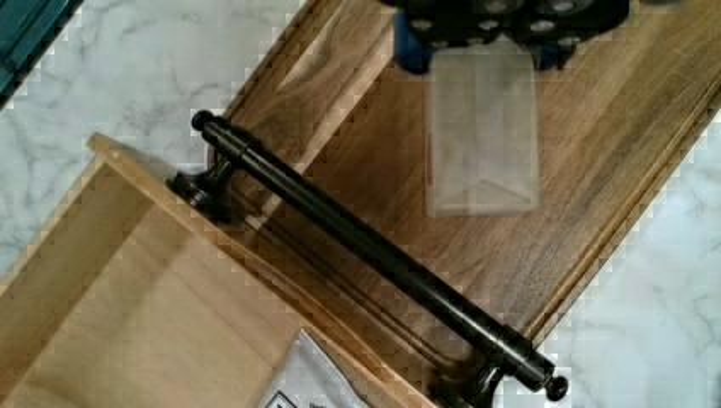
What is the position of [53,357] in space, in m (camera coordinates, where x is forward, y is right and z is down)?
(0.449, -0.269, 0.136)

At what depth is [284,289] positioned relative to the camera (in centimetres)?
33.5

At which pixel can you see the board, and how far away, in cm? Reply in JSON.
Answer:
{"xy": [594, 170], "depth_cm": 39.3}

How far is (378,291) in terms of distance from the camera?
40.9 cm

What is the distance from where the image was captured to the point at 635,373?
0.380m

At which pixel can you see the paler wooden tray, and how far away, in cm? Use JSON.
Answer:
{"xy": [102, 281], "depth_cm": 44.9}

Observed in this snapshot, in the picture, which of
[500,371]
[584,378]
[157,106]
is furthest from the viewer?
[157,106]

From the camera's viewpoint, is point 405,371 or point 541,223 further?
point 541,223

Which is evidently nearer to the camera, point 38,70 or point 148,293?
point 148,293

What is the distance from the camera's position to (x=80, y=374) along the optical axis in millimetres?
443

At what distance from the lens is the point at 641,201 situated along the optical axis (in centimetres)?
38.8

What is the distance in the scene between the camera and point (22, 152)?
497 mm

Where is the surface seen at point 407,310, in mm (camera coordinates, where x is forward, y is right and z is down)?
(403, 30, 86)

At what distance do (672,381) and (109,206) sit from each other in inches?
16.94

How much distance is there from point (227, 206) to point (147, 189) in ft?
0.182

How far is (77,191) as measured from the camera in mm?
360

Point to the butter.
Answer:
(482, 135)

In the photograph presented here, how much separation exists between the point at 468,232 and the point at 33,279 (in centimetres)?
32.0

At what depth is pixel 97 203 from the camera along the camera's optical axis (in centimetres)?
38.2

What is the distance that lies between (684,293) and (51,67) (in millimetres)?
581
